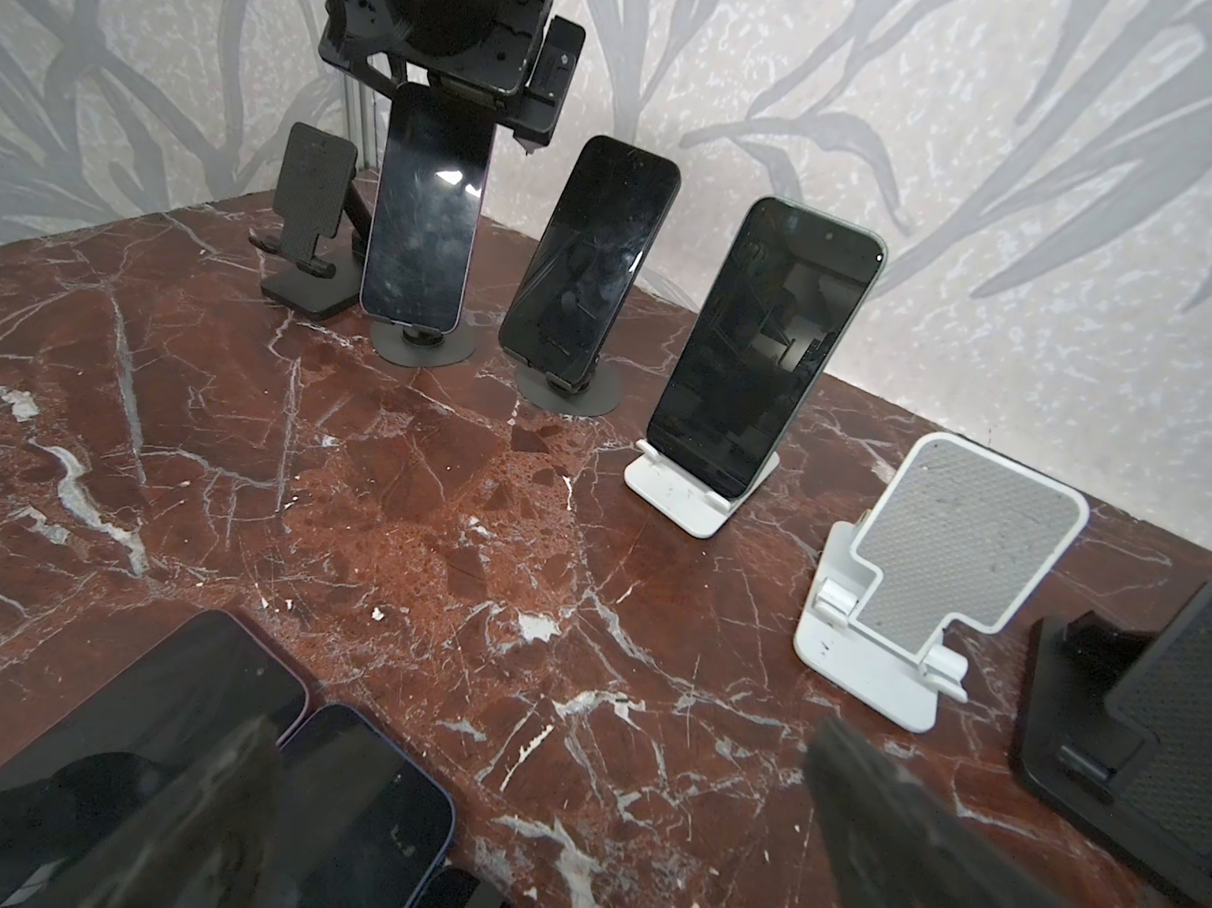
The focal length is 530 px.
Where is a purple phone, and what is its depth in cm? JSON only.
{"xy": [427, 208], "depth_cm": 36.5}
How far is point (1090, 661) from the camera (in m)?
0.290
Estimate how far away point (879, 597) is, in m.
0.259
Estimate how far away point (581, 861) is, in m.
0.201
